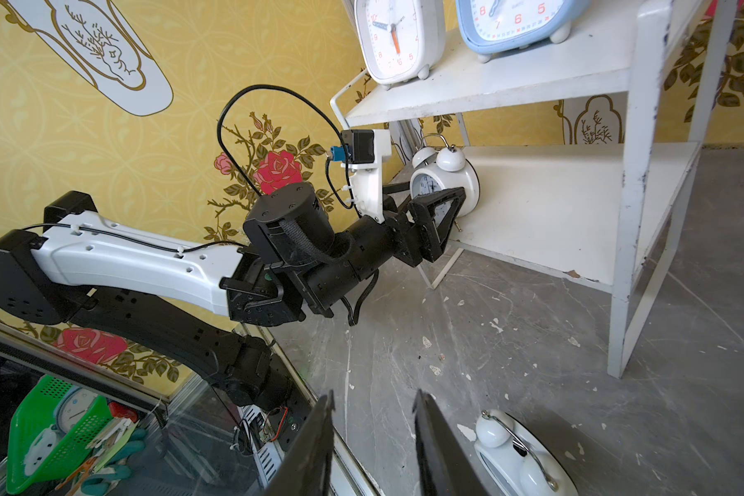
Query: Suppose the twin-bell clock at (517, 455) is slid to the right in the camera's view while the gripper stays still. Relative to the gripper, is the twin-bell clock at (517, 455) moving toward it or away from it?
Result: Away from it.
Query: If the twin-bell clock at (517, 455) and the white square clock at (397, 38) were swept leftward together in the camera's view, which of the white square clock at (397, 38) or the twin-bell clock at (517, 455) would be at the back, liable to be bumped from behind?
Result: The twin-bell clock.
